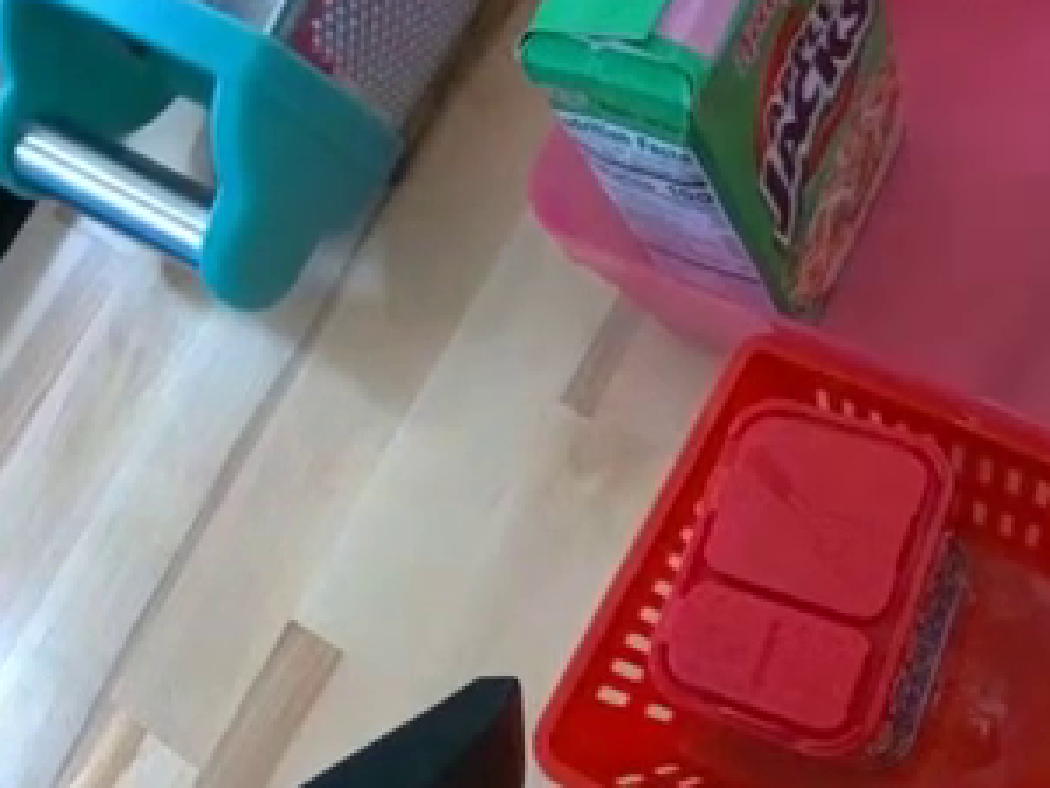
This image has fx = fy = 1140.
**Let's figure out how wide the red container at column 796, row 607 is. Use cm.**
4.7 centimetres.

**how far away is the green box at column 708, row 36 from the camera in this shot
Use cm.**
21.1 centimetres.

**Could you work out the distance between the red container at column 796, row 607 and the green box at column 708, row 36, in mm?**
108 millimetres.

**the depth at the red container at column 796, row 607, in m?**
0.219 metres.

